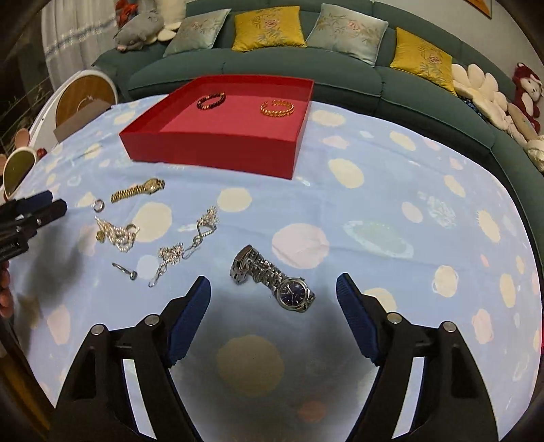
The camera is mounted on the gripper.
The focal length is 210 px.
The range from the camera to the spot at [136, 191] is 21.0 centimeters.
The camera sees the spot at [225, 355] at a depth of 11.9 centimeters.
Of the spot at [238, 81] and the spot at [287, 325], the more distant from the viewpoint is the spot at [238, 81].
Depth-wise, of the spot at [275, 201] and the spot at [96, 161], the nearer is the spot at [275, 201].
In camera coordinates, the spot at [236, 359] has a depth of 11.8 centimeters.
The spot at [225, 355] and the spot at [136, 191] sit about 20.4 centimeters from each other.
